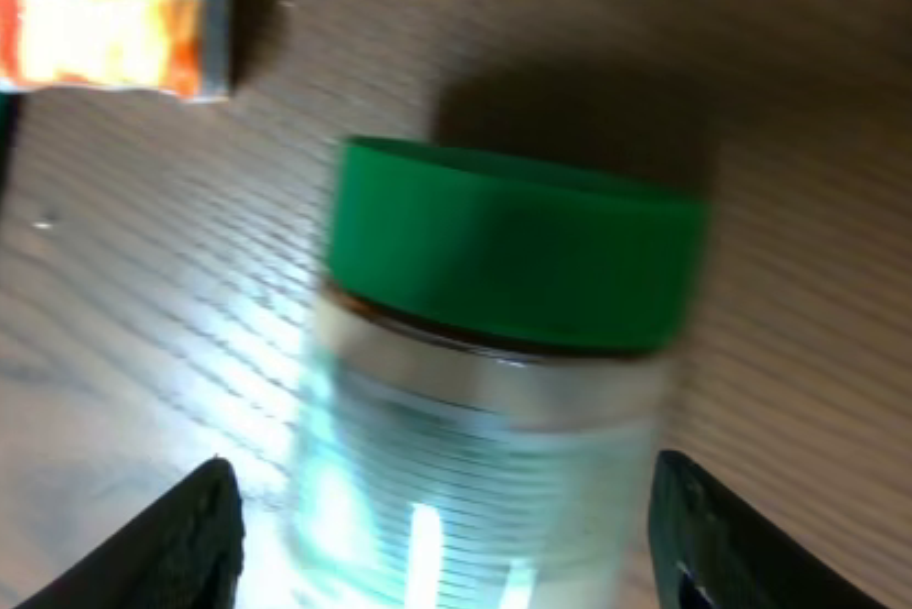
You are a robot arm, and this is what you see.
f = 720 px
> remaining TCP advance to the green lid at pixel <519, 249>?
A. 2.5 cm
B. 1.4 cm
A
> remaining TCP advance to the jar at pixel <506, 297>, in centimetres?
2.3 cm.
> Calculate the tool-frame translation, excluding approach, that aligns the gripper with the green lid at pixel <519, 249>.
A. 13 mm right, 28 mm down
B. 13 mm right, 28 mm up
B
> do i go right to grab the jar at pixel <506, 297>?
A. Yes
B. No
A
